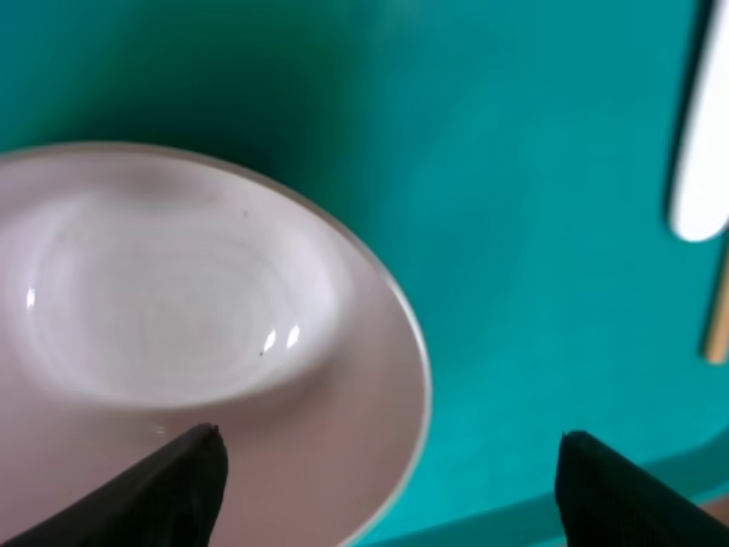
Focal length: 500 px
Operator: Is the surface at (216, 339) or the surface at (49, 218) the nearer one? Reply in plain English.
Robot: That's the surface at (49, 218).
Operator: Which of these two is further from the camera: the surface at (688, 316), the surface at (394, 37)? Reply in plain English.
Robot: The farther one is the surface at (688, 316).
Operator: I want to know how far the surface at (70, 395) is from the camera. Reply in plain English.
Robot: It's roughly 14.8 centimeters from the lens.
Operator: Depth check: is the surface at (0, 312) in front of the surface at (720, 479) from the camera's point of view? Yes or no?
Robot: Yes
